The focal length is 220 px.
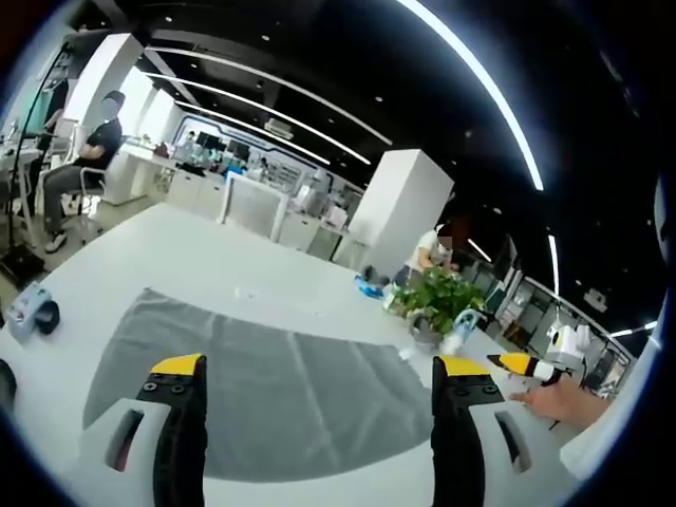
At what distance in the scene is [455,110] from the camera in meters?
2.134

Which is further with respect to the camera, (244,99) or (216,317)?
(244,99)

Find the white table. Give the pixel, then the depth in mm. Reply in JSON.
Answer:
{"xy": [190, 259], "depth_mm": 565}

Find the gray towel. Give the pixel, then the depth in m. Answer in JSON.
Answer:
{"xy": [264, 391], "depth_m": 0.304}

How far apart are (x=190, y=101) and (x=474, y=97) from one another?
6731 millimetres

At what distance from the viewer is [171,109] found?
12.990ft

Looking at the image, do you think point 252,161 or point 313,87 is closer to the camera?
point 313,87

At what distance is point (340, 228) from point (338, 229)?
0.537 feet

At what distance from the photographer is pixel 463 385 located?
73 mm

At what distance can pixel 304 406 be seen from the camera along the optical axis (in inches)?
12.19

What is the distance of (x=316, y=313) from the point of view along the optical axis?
65.7 cm

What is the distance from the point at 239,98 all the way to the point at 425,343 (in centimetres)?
594.9

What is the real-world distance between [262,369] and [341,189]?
644.1cm

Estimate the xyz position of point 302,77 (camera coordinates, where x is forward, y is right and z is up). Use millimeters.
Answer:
(2881, -451, 3034)

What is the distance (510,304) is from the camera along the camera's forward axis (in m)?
4.850

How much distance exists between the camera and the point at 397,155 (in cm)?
382.0

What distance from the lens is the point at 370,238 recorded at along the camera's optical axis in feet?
12.087

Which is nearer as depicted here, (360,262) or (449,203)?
(360,262)

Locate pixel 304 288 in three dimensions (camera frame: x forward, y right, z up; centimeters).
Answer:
(78.8, -8.7, -11.4)
